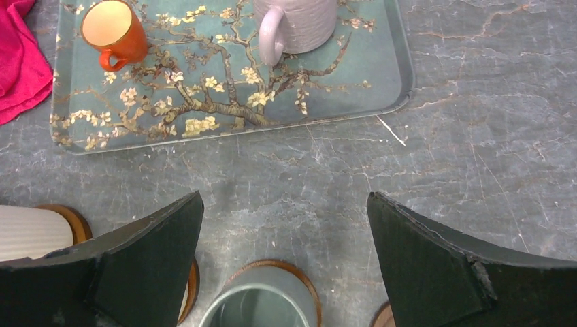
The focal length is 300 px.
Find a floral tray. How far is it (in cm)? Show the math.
Position in the image: (201, 92)
Opposite edges: (54, 76), (413, 76)
Size in the image = 413 - 54 = 359 px
Real size ~ 45.0 cm
Distance from the camera = focal length * real size / size in the image = 300 * 45.0 / 359 = 37.6 cm
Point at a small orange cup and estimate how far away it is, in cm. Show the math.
Position in the image: (113, 33)
Opposite edges: (93, 48), (138, 20)
Size in the image = sqrt((138 - 93)**2 + (48 - 20)**2) = 53 px
Real size ~ 5.9 cm
Distance from the camera = focal length * real size / size in the image = 300 * 5.9 / 53 = 33.4 cm
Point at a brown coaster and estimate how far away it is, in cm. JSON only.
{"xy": [267, 262], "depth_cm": 31.7}
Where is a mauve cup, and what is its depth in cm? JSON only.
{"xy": [295, 22], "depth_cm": 31.2}
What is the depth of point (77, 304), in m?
0.06
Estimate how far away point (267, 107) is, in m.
0.36
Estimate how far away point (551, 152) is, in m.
0.32
